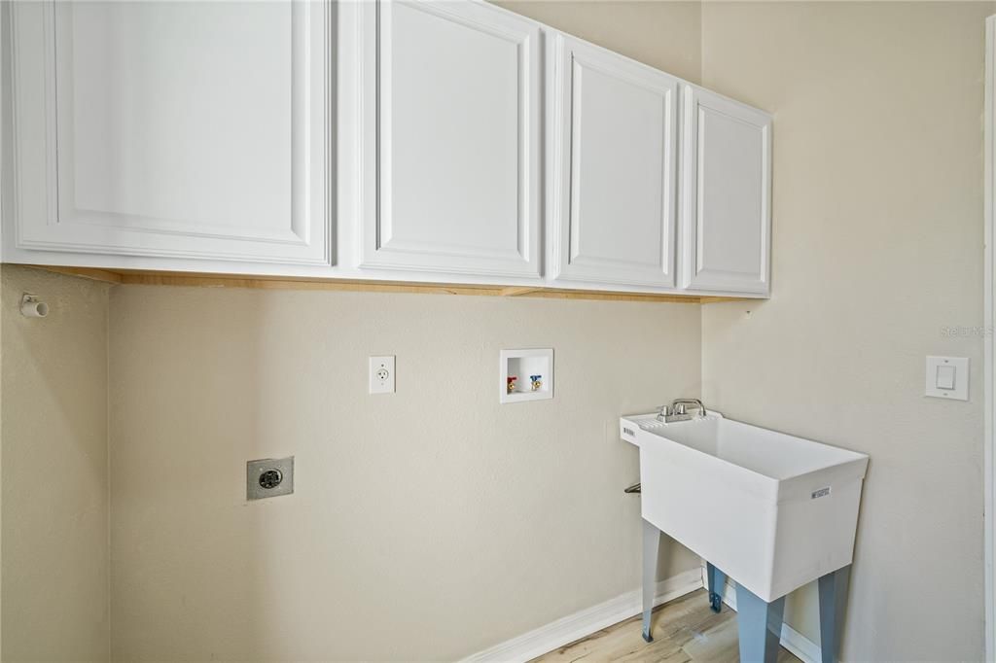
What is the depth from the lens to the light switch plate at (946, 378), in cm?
114.4
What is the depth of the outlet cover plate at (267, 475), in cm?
112.9
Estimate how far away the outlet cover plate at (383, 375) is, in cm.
125.8
